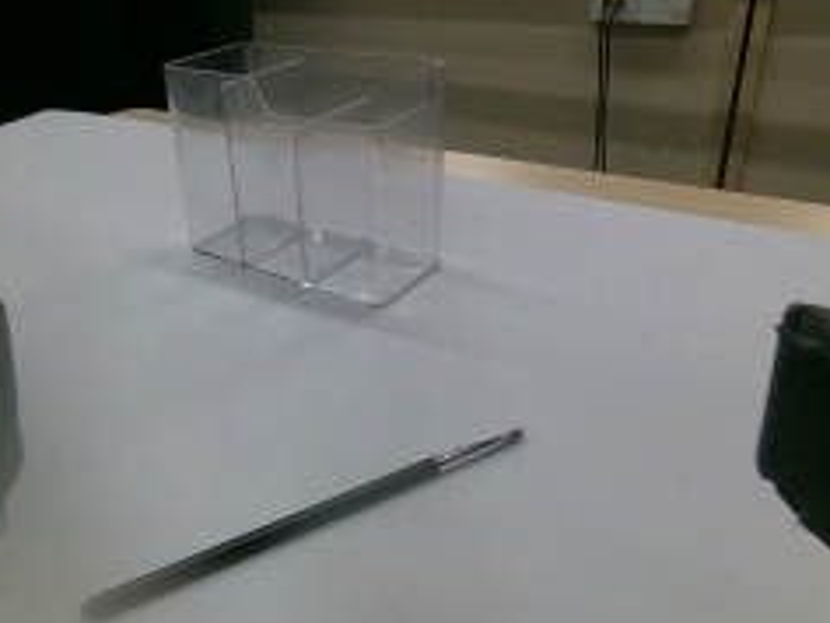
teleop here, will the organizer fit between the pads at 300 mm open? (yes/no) yes
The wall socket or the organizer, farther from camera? the wall socket
